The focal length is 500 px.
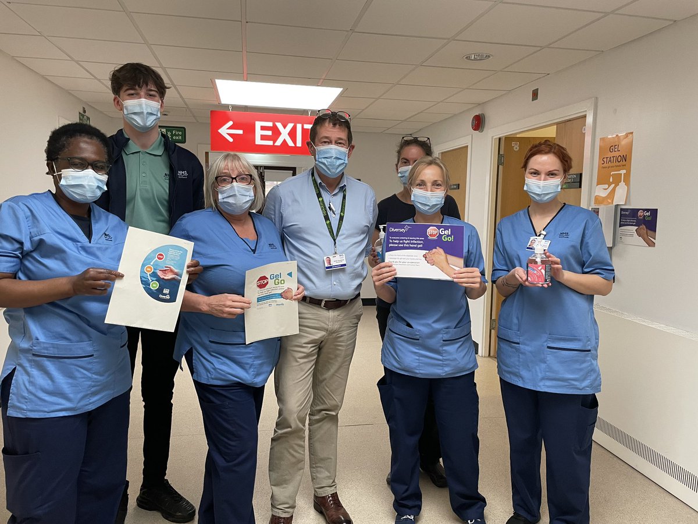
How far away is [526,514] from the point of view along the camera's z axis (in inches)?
87.2

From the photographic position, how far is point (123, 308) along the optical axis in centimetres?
146

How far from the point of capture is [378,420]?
346cm

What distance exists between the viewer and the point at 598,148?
3408mm

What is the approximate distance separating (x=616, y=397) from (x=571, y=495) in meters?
1.21

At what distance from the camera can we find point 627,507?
2.48m

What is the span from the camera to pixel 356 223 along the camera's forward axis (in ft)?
6.97

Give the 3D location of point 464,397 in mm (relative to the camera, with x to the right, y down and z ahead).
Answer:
(485, 568, 2098)

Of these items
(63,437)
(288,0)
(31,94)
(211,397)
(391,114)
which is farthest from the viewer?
(391,114)

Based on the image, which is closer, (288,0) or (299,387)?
(299,387)

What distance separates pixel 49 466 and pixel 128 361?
14.8 inches

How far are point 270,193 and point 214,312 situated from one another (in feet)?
2.14

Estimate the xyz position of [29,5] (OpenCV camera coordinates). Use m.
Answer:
(-1.77, -1.42, 2.77)

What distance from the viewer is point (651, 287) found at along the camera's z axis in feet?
9.64

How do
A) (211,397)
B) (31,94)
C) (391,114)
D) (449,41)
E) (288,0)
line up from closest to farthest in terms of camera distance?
(211,397)
(288,0)
(449,41)
(31,94)
(391,114)

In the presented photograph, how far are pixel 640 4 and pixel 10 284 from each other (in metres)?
3.02

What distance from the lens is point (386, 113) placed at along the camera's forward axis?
222 inches

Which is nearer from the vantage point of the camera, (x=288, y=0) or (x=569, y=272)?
(x=569, y=272)

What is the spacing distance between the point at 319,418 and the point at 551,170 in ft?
4.74

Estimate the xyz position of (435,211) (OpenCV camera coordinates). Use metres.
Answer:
(0.36, -0.21, 2.08)

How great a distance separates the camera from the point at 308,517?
229 cm

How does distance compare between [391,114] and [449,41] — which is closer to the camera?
[449,41]

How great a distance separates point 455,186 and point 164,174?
4325mm
